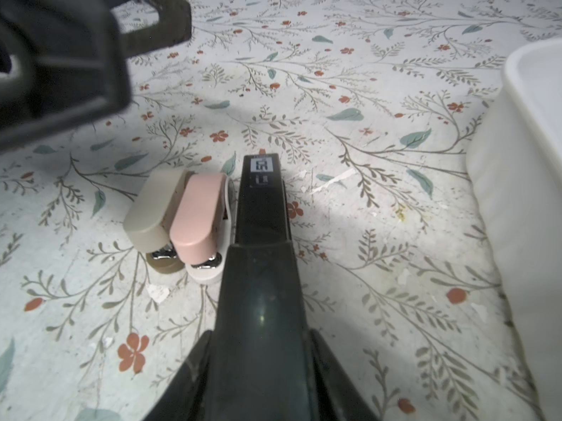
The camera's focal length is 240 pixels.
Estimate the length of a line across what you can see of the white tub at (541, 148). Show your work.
Physical size ≈ 17.5 cm
Opposite edges: (540, 42), (540, 402)
Size in the image = 402 - 42 = 360 px
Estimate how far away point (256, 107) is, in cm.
24.6
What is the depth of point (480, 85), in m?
0.229
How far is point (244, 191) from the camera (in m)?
0.122
